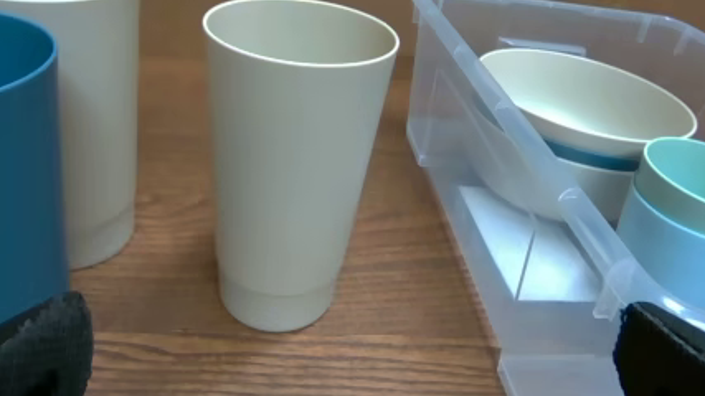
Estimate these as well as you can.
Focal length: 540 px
Input: What distance is the bowl located at column 596, row 111 from the camera at?
Output: 48.3cm
Input: Please report the distance between the fingertips and the container located at column 557, row 271.
Output: 17.9cm
Input: Say whether the arm needs to shift left or right to align with the bowl located at column 596, row 111.
Output: right
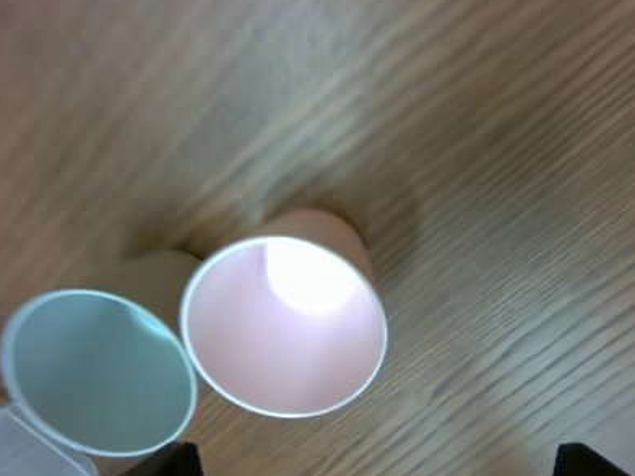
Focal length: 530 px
Input: What distance is the pink cup located at column 283, row 317 from the camera at?
Output: 27.0cm
Input: Say whether the arm needs to shift left or right to align with the pink cup located at column 283, row 317.
Output: left
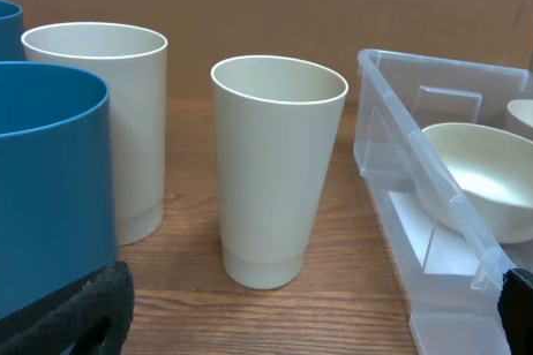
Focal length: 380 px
Input: What distance is the container located at column 425, row 91 from the camera at?
Output: 50.0cm
Input: Say whether the arm needs to shift left or right to align with the container located at column 425, row 91.
Output: right
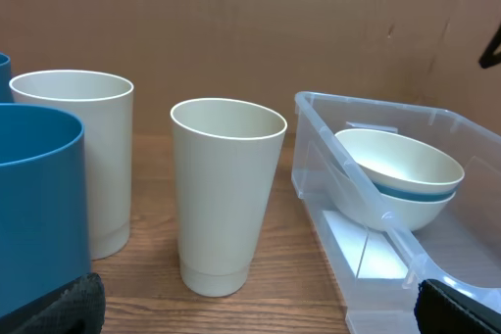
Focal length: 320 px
Input: What distance is the bowl located at column 404, row 165 from the camera at?
Output: 48.3cm
Input: Say whether the arm needs to shift left or right to align with the bowl located at column 404, row 165.
Output: right
